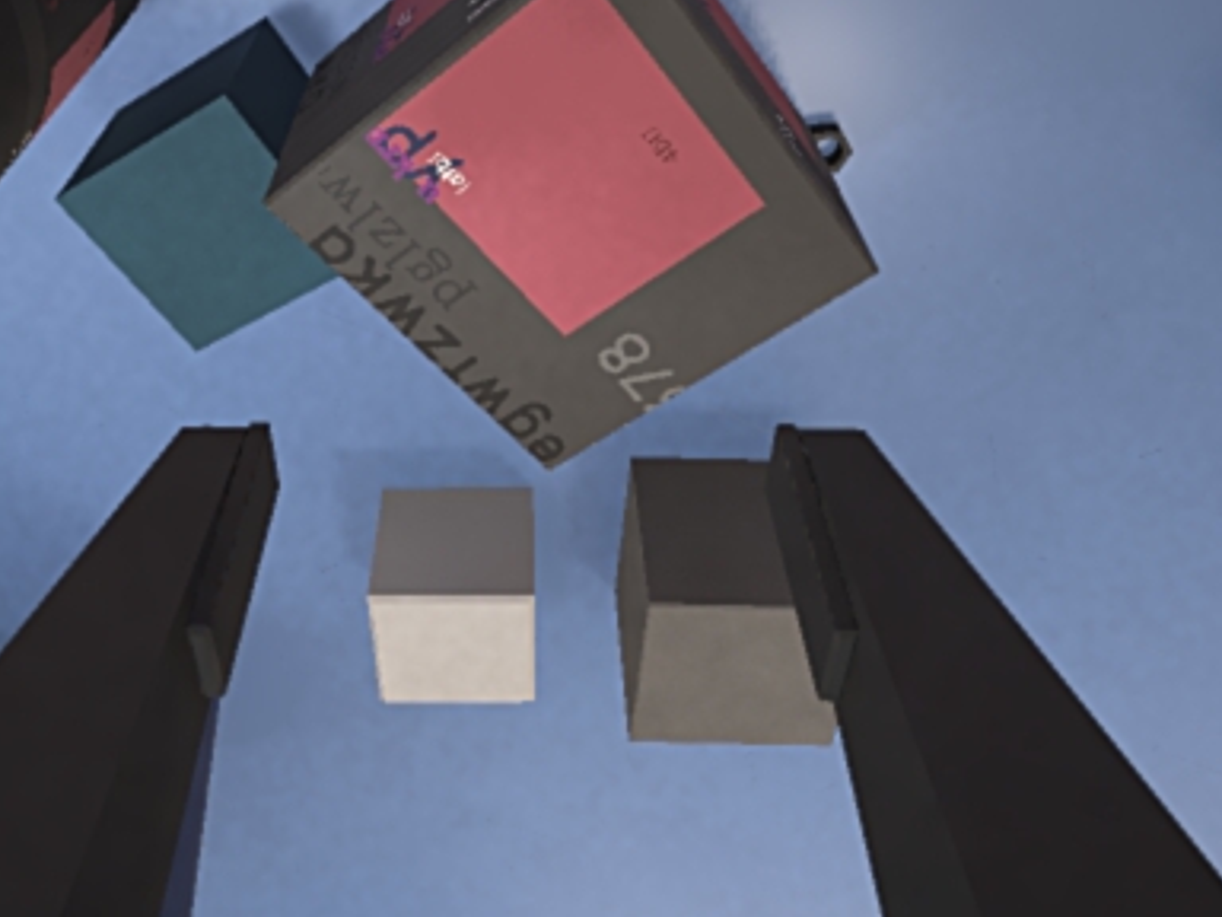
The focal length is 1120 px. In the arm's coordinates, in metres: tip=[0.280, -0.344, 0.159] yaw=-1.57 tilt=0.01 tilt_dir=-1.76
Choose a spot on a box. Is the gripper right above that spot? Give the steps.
Box: at (568, 167)
Spot straight below the gripper: (520, 175)
Gap right in the image ~ 0.007 m
Gap up in the image ~ 0.001 m
Image right, in the arm's axes = (cos(yaw), sin(yaw)) = (cos(-1.57), sin(-1.57)) = (0.001, -1.000)
Image up, in the arm's axes = (-sin(yaw), cos(yaw)) = (1.000, 0.001)
Move = gap right * image right + gap up * image up = 0.007 * (0.001, -1.000) + 0.001 * (1.000, 0.001) = (0.001, -0.007) m
Goal = tip + move = (0.280, -0.344) + (0.001, -0.007) = (0.281, -0.351) m
Distance to move = sqrt(0.001**2 + (-0.007)**2) = 0.007 m
Lined up (within 0.02 m)? 0.007 < 0.02, so yes
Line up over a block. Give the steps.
Block: at (202, 189)
Spot straight below the gripper: (520, 175)
Gap right in the image ~ -0.058 m
Gap up in the image ~ -0.014 m
Image right, in the arm's axes = (cos(yaw), sin(yaw)) = (cos(-1.57), sin(-1.57)) = (0.001, -1.000)
Image up, in the arm's axes = (-sin(yaw), cos(yaw)) = (1.000, 0.001)
Move = gap right * image right + gap up * image up = -0.058 * (0.001, -1.000) + (-0.014) * (1.000, 0.001) = (-0.014, 0.058) m
Goal = tip + move = (0.280, -0.344) + (-0.014, 0.058) = (0.266, -0.286) m
Distance to move = sqrt((-0.014)**2 + 0.058**2) = 0.060 m
Lined up to begin with (within 0.02 m)? 0.060 >= 0.02, so no
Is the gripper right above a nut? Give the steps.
Nut: at (841, 144)
Spot straight below the gripper: (520, 175)
Gap right in the image ~ 0.068 m
Gap up in the image ~ -0.021 m, after correcting for the viewing angle (in raw pixels, the point is above the landing spot)
Image right, in the arm's axes = (cos(yaw), sin(yaw)) = (cos(-1.57), sin(-1.57)) = (0.001, -1.000)
Image up, in the arm's axes = (-sin(yaw), cos(yaw)) = (1.000, 0.001)
Move = gap right * image right + gap up * image up = 0.068 * (0.001, -1.000) + (-0.021) * (1.000, 0.001) = (-0.021, -0.068) m
Goal = tip + move = (0.280, -0.344) + (-0.021, -0.068) = (0.259, -0.412) m
Distance to move = sqrt((-0.021)**2 + (-0.068)**2) = 0.071 m
Lined up (within 0.02 m)? 0.071 >= 0.02, so no
